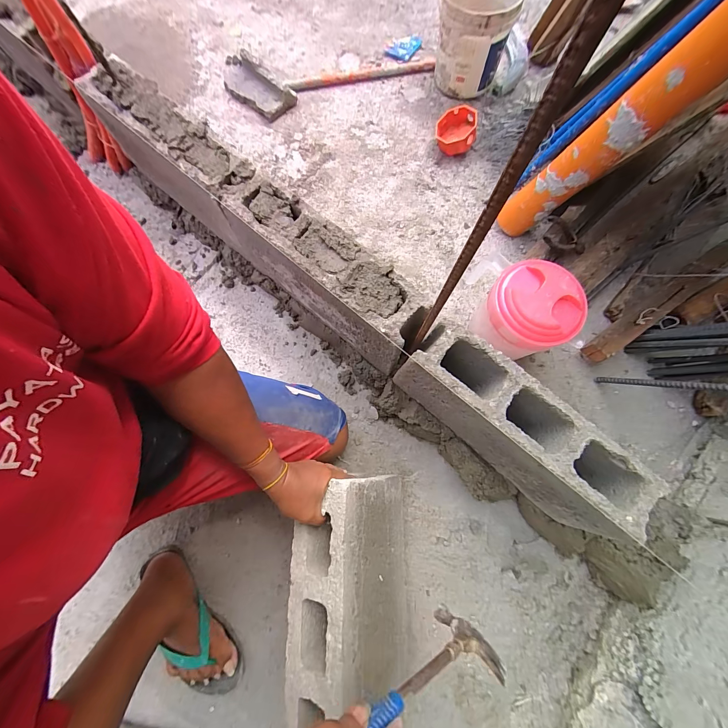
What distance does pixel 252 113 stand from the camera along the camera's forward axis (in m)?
0.899

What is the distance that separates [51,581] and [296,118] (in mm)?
1109

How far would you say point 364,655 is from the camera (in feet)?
1.411

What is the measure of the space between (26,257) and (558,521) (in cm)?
73.1

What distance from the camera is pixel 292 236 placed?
500mm

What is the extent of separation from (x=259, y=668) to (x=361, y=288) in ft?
2.343

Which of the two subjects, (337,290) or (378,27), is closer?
(337,290)

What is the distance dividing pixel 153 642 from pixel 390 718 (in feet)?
1.228

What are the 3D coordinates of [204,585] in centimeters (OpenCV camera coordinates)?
(-30.8, 42.9, 59.8)

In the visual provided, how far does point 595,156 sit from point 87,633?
127.6 cm

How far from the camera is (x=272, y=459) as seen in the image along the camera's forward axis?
414 millimetres

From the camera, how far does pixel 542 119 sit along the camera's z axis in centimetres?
15.2

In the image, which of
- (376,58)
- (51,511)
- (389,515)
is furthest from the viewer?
(376,58)

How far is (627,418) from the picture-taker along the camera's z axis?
2.228ft

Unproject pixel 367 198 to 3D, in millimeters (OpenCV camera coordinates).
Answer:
(10, -437, 820)

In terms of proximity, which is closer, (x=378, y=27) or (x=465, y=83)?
(x=465, y=83)

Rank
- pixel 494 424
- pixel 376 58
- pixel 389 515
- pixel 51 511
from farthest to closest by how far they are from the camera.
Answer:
pixel 376 58, pixel 389 515, pixel 494 424, pixel 51 511

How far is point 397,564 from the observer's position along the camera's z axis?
541 mm

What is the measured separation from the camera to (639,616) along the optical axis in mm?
555

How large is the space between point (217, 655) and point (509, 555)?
569 mm

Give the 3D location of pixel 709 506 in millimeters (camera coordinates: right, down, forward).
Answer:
(651, 269, 583)

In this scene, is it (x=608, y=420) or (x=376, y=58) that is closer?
(x=608, y=420)

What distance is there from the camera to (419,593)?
1.978ft
